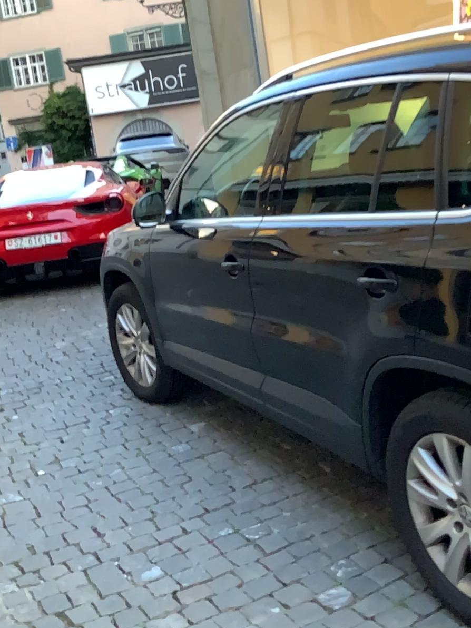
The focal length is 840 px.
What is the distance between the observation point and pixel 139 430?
165 inches

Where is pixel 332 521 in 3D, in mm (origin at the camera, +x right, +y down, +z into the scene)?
(353, 749, 3084)

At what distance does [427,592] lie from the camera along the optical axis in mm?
2513

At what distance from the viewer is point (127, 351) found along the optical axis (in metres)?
4.56

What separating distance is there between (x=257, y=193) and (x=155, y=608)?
1.45 metres

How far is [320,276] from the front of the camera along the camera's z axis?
8.78 feet

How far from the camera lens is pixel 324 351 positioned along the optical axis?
2745 millimetres

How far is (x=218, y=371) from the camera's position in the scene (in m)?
3.59

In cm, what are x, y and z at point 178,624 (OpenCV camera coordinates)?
(-17, 92, 255)

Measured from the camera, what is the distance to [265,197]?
3.05 m

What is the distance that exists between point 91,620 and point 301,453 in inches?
53.2

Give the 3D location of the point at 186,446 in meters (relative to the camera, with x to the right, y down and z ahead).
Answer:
(-0.23, 0.61, 3.95)

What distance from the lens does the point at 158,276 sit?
3902 millimetres

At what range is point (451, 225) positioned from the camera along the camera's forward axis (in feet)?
7.31
